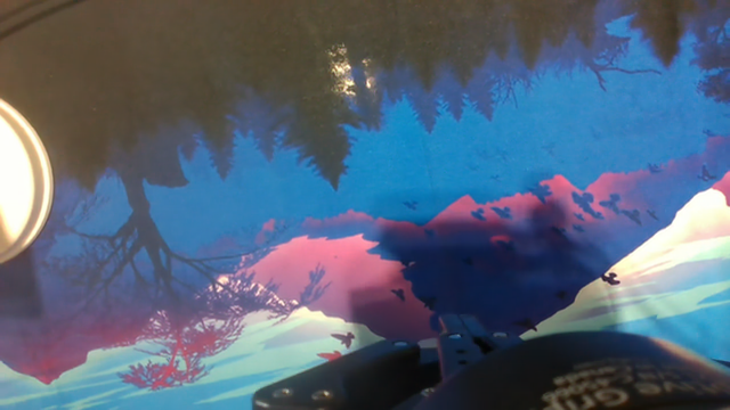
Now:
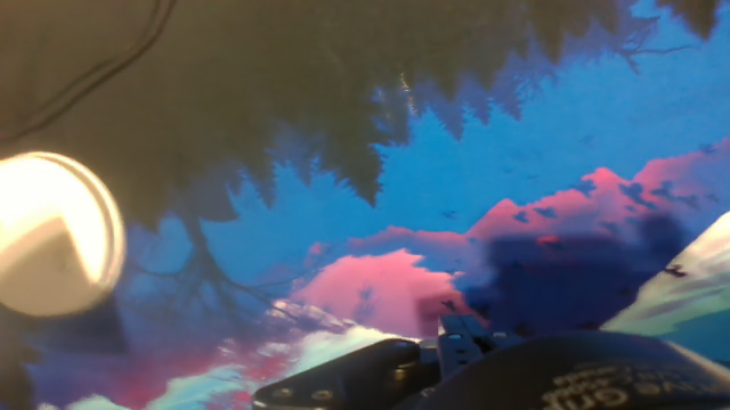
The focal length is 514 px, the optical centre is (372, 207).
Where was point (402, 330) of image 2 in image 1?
[347, 315]
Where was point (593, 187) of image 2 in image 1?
[549, 192]
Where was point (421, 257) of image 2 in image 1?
[377, 245]
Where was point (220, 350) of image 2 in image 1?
[151, 322]
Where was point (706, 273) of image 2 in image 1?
[637, 283]
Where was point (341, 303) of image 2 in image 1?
[290, 284]
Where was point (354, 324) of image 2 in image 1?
[299, 305]
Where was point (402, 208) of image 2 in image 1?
[364, 194]
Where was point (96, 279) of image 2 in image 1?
[16, 234]
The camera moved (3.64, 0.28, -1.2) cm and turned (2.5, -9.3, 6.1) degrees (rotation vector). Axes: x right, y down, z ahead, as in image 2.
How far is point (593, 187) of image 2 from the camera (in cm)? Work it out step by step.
Same point in image 1: (549, 192)
Lens distortion: small
With the camera's turn undone = (549, 192) rotated by (-2.5, 9.3, -6.1) degrees = (647, 189)
Disparity in x = 647 - 593 = 54 px
Pixels from centre = 647 - 372 = 275 px
Depth = (focal length * move right - pixels from centre * move ahead) / disparity = (514 * 3.64 - 275 * (-1.2)) / 54 = (1870.96 - (-330)) / 54 = 2200.96 / 54 = 40.8 cm
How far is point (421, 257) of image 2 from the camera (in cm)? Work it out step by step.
Same point in image 1: (377, 245)
Lens distortion: small
With the camera's turn undone = (377, 245) rotated by (-2.5, 9.3, -6.1) degrees = (467, 263)
Disparity in x = 467 - 421 = 46 px
Pixels from centre = 467 - 372 = 95 px
Depth = (focal length * move right - pixels from centre * move ahead) / disparity = (514 * 3.64 - 95 * (-1.2)) / 46 = (1870.96 - (-114)) / 46 = 1984.96 / 46 = 43.2 cm
